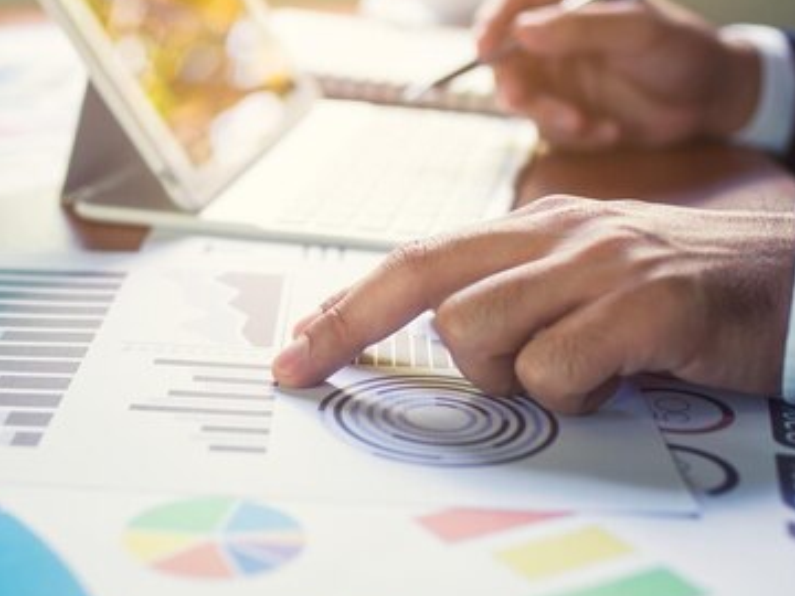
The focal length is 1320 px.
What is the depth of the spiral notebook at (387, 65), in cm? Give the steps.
Edge pixels: (285, 45), (490, 71)
Physical size ≈ 19.6 cm
Size in pixels = √((490 − 285)² + (71 − 45)²) = 207 px
Depth = focal length × physical size ÷ size in pixels = 1320 × 19.6 ÷ 207 = 125.0 cm
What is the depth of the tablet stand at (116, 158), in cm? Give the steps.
Edge pixels: (87, 82), (177, 212)
Physical size ≈ 10.4 cm
Size in pixels = √((177 − 87)² + (212 − 82)²) = 158 px
Depth = focal length × physical size ÷ size in pixels = 1320 × 10.4 ÷ 158 = 86.9 cm
